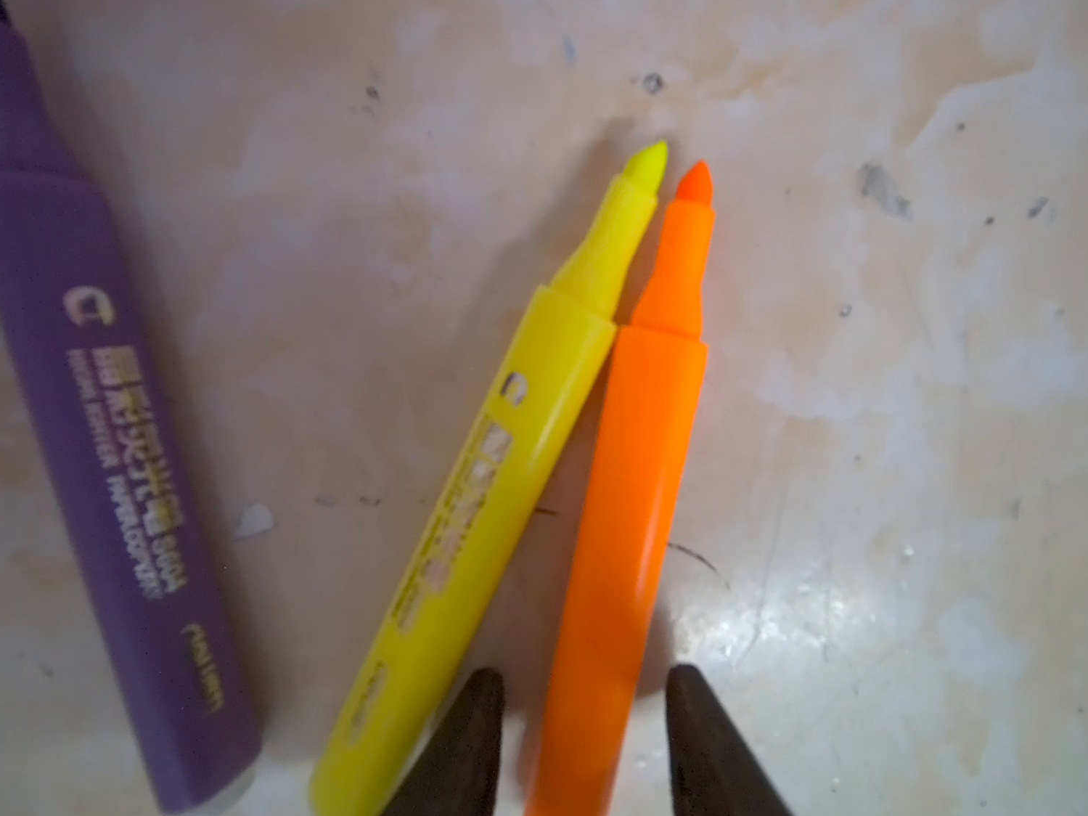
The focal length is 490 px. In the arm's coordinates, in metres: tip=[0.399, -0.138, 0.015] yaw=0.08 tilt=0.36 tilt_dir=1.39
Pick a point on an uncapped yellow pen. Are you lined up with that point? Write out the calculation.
Uncapped yellow pen: at (480, 515)
Where the gripper would land: (581, 694)
Error right in the picture ~ -0.017 m
Error up in the picture ~ 0.037 m
Picture right, in the arm's axes = (cos(yaw), sin(yaw)) = (cos(0.08), sin(0.08)) = (0.997, 0.080)
Picture up, in the arm's axes = (-sin(yaw), cos(yaw)) = (-0.080, 0.997)
Move = error right * picture right + error up * picture up = -0.017 * (0.997, 0.080) + 0.037 * (-0.080, 0.997) = (-0.020, 0.036) m
Target = tip + move = (0.399, -0.138) + (-0.020, 0.036) = (0.379, -0.102) m
Distance to move = sqrt((-0.020)**2 + 0.036**2) = 0.041 m
Lined up (within 0.02 m)? 0.041 >= 0.02, so no
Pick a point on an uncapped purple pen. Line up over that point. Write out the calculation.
Uncapped purple pen: at (103, 439)
Where the gripper would land: (581, 694)
Error right in the picture ~ -0.072 m
Error up in the picture ~ 0.050 m
Picture right, in the arm's axes = (cos(yaw), sin(yaw)) = (cos(0.08), sin(0.08)) = (0.997, 0.080)
Picture up, in the arm's axes = (-sin(yaw), cos(yaw)) = (-0.080, 0.997)
Move = error right * picture right + error up * picture up = -0.072 * (0.997, 0.080) + 0.050 * (-0.080, 0.997) = (-0.076, 0.044) m
Target = tip + move = (0.399, -0.138) + (-0.076, 0.044) = (0.323, -0.094) m
Distance to move = sqrt((-0.076)**2 + 0.044**2) = 0.088 m
Already lined up (within 0.02 m)? 0.088 >= 0.02, so no
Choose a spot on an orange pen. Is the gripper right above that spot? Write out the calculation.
Orange pen: at (639, 476)
Where the gripper would land: (581, 694)
Error right in the picture ~ 0.008 m
Error up in the picture ~ 0.044 m
Picture right, in the arm's axes = (cos(yaw), sin(yaw)) = (cos(0.08), sin(0.08)) = (0.997, 0.080)
Picture up, in the arm's axes = (-sin(yaw), cos(yaw)) = (-0.080, 0.997)
Move = error right * picture right + error up * picture up = 0.008 * (0.997, 0.080) + 0.044 * (-0.080, 0.997) = (0.004, 0.045) m
Target = tip + move = (0.399, -0.138) + (0.004, 0.045) = (0.403, -0.093) m
Distance to move = sqrt(0.004**2 + 0.045**2) = 0.045 m
Lined up (within 0.02 m)? 0.045 >= 0.02, so no
